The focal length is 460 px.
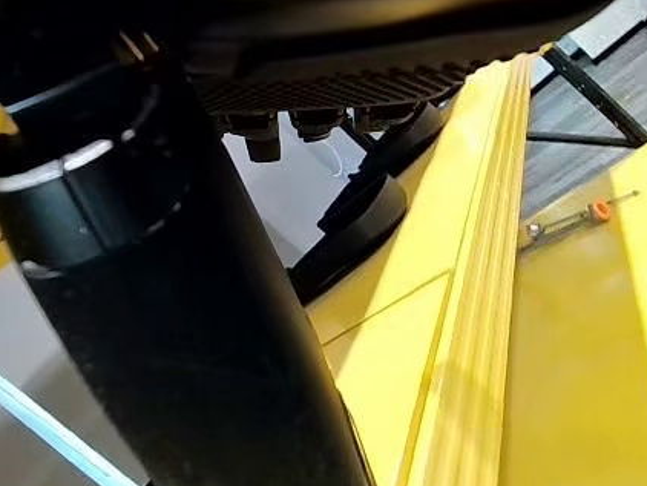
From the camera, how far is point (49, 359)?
903 mm

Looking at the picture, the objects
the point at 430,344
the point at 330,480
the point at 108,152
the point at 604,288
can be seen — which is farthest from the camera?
the point at 604,288

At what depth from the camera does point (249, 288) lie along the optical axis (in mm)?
60

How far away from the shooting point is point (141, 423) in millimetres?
61

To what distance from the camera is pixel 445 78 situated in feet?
0.222

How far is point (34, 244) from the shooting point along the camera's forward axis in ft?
0.164

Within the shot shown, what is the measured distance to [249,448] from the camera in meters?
0.067

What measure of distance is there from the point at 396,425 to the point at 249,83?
0.824 feet

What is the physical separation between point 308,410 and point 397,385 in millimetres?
244

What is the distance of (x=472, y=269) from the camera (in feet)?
1.196

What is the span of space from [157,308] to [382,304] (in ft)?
1.203

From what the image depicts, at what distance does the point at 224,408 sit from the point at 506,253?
38.8 cm

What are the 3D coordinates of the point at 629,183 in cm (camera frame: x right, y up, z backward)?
(51.4, 10.4, -85.3)

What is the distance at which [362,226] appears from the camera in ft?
1.732

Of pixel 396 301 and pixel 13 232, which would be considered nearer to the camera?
pixel 13 232

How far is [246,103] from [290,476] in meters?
0.057

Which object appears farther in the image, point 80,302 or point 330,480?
point 330,480

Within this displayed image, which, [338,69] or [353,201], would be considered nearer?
[338,69]

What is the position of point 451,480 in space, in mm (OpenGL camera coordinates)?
(63, -118, -247)

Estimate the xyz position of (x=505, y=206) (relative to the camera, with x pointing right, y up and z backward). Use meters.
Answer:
(0.168, 0.036, -0.458)

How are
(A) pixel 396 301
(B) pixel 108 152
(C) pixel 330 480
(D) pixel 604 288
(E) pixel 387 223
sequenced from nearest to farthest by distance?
(B) pixel 108 152 → (C) pixel 330 480 → (A) pixel 396 301 → (E) pixel 387 223 → (D) pixel 604 288

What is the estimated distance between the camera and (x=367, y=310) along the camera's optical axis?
0.423 metres
